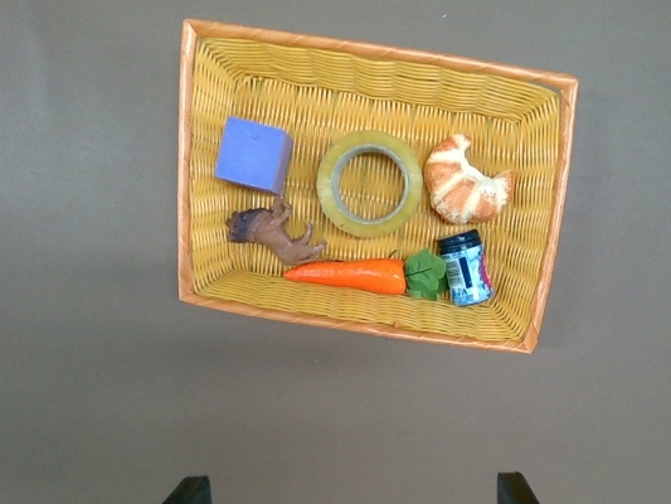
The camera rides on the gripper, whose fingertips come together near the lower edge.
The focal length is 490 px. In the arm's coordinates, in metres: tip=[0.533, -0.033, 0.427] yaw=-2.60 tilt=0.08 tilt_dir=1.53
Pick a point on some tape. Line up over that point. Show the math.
Tape: at (369, 185)
Spot straight below the gripper: (391, 291)
Offset right in the picture ≈ -0.024 m
Offset up in the picture ≈ 0.119 m
Picture right, in the arm's axes = (cos(yaw), sin(yaw)) = (cos(-2.60), sin(-2.60)) = (-0.857, -0.516)
Picture up, in the arm's axes = (-sin(yaw), cos(yaw)) = (0.516, -0.857)
Move = offset right × picture right + offset up × picture up = -0.024 × (-0.857, -0.516) + 0.119 × (0.516, -0.857) = (0.082, -0.090) m
Target = tip + move = (0.533, -0.033) + (0.082, -0.090) = (0.615, -0.123) m
Length of the move = √(0.082² + (-0.090)²) = 0.122 m
Lined up already (within 0.02 m)? 0.122 ≥ 0.02, so no
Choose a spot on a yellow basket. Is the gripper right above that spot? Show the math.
Yellow basket: at (536, 214)
Spot straight below the gripper: (391, 291)
Offset right in the picture ≈ 0.159 m
Offset up in the picture ≈ 0.084 m
Picture right, in the arm's axes = (cos(yaw), sin(yaw)) = (cos(-2.60), sin(-2.60)) = (-0.857, -0.516)
Picture up, in the arm's axes = (-sin(yaw), cos(yaw)) = (0.516, -0.857)
Move = offset right × picture right + offset up × picture up = 0.159 × (-0.857, -0.516) + 0.084 × (0.516, -0.857) = (-0.093, -0.154) m
Target = tip + move = (0.533, -0.033) + (-0.093, -0.154) = (0.440, -0.187) m
Length of the move = √((-0.093)² + (-0.154)²) = 0.180 m
Lined up (within 0.02 m)? 0.180 ≥ 0.02, so no
